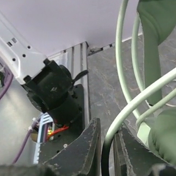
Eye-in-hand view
Give the 3D distance separating the spot at pixel x=84, y=104 and the spot at pixel x=111, y=22. In cm, please. Use a full sentence. A string stretched from the spot at pixel x=84, y=104 to the spot at pixel x=111, y=22 would measure 30.7 centimetres.
Which is the more distant of the spot at pixel x=102, y=14 and the spot at pixel x=154, y=25? Use a full sentence. When the spot at pixel x=102, y=14 and the spot at pixel x=154, y=25 are compared by camera distance, the farther is the spot at pixel x=102, y=14.
Compare the spot at pixel x=84, y=104 with the spot at pixel x=111, y=22: which one is closer to the camera? Use a full sentence. Checking the spot at pixel x=84, y=104 against the spot at pixel x=111, y=22, the one with less depth is the spot at pixel x=84, y=104.
What depth does the camera see the spot at pixel x=90, y=103 at in cm? Use a full sentence. From the viewpoint of this photo, the spot at pixel x=90, y=103 is 56.1 centimetres away.
Work out which of the spot at pixel x=164, y=17 and the spot at pixel x=77, y=49 is closer to the camera. Use a full sentence. Comparing the spot at pixel x=164, y=17 with the spot at pixel x=77, y=49, the nearer to the camera is the spot at pixel x=164, y=17.
How far is the spot at pixel x=164, y=17 to the spot at pixel x=90, y=103 in cm? Use a full sentence. The estimated distance from the spot at pixel x=90, y=103 to the spot at pixel x=164, y=17 is 36.0 centimetres.
The spot at pixel x=154, y=25 from the spot at pixel x=77, y=49, distance in cm? Use a full sentence. The segment joining the spot at pixel x=154, y=25 and the spot at pixel x=77, y=49 has a length of 55.4 centimetres.
